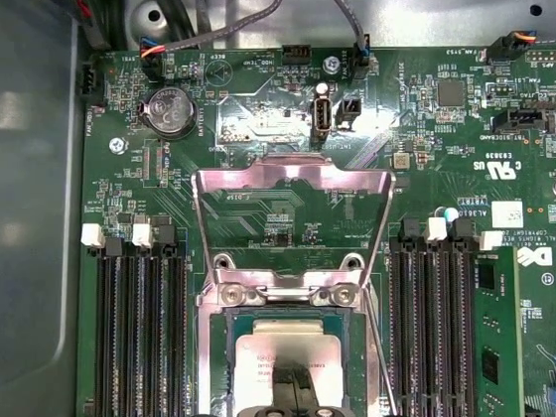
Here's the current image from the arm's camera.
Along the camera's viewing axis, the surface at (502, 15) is 19.3 cm out.
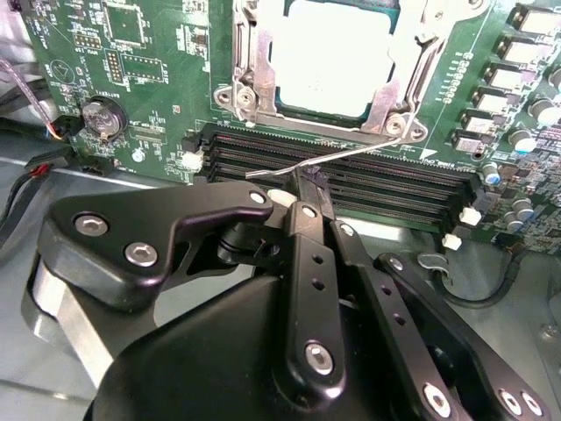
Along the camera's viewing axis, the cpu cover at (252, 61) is 14.7 cm out.
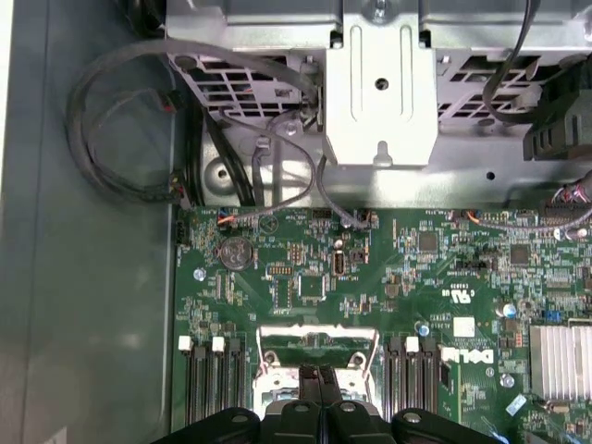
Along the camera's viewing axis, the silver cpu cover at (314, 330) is 23.2 cm out.
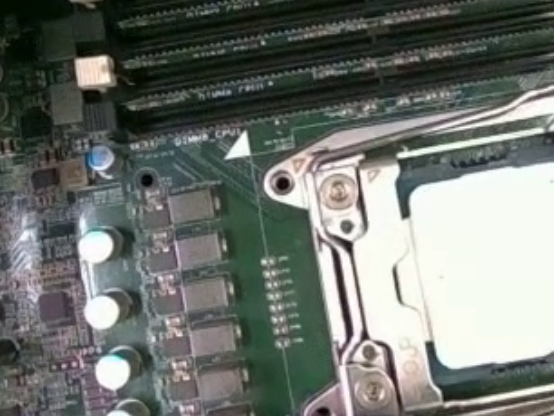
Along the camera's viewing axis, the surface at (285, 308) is 17.2 cm out.
